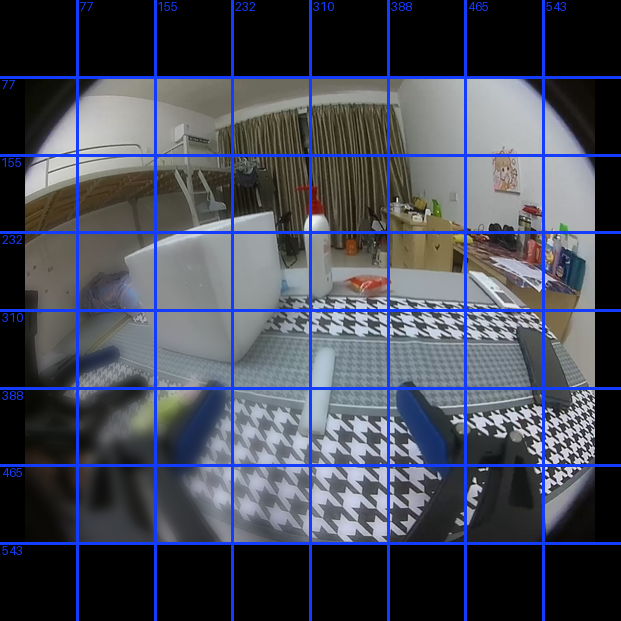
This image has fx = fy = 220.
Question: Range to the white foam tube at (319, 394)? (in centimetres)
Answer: 20.0 cm.

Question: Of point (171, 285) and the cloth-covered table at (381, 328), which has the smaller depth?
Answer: Point (171, 285).

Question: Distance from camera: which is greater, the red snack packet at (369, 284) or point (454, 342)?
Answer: The red snack packet at (369, 284).

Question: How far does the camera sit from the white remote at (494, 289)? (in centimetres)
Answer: 33.8 cm.

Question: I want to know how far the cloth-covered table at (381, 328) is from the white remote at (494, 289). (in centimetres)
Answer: 30.2 cm.

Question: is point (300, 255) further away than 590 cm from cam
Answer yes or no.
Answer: No.

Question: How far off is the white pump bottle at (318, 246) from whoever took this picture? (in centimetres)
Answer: 34.6 cm.

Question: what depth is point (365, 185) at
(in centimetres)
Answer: 306.8 cm.

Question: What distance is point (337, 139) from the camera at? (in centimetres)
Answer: 267.5 cm.

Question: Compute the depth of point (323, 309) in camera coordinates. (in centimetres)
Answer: 36.1 cm.

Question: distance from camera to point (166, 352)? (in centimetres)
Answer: 29.1 cm.

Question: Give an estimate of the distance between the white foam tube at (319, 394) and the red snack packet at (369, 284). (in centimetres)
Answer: 24.5 cm.

